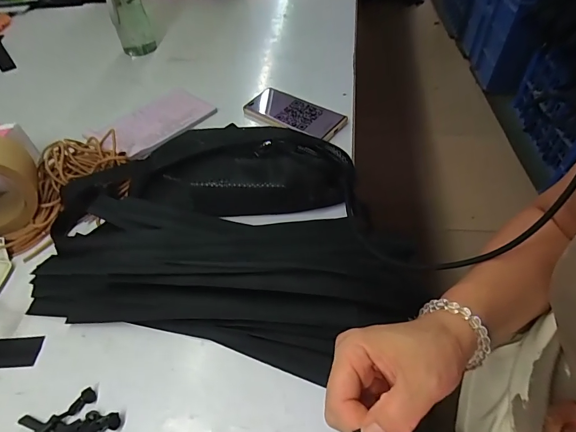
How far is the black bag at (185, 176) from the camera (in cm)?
47.5
